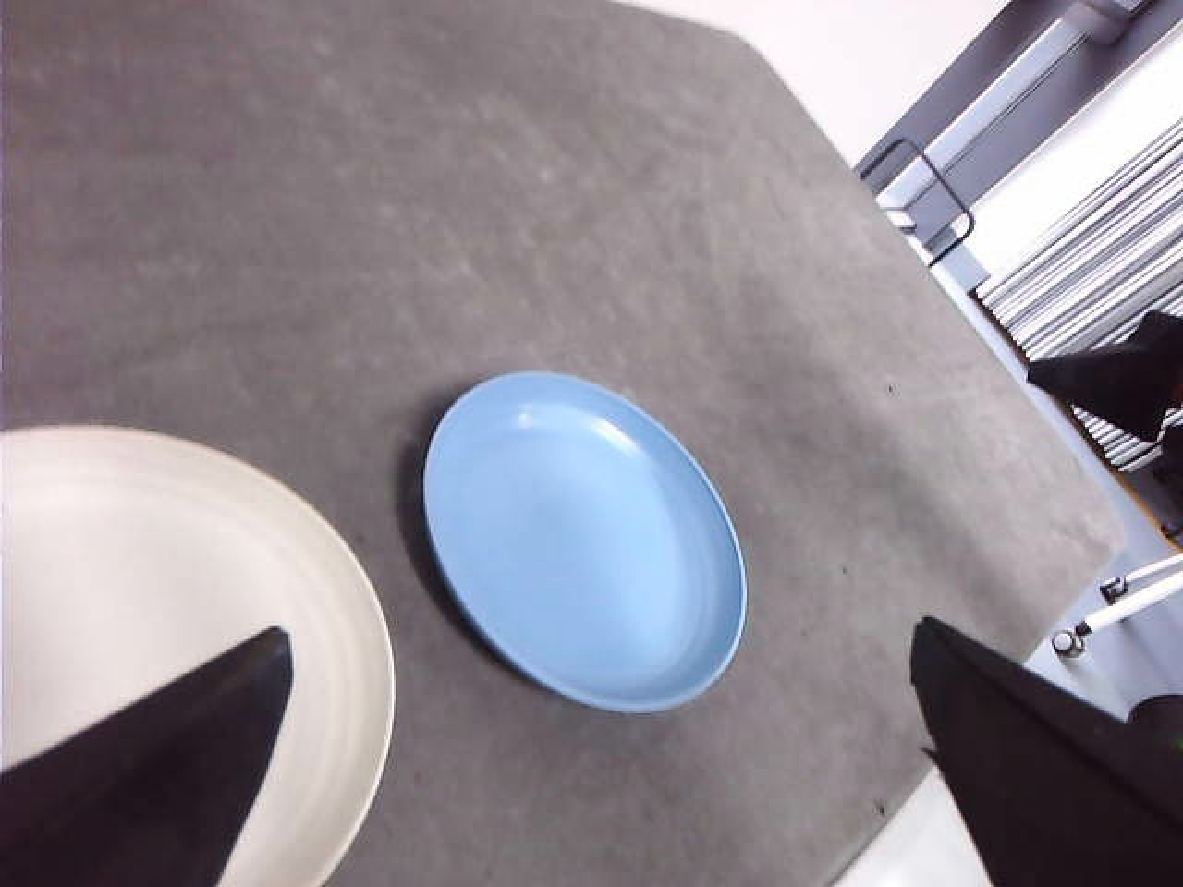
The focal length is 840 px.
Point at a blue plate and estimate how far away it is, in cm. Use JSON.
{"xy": [583, 536], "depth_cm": 46.2}
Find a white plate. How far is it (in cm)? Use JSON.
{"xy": [150, 631], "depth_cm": 32.2}
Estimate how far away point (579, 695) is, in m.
0.391
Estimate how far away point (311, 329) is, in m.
0.443
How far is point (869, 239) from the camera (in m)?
0.967
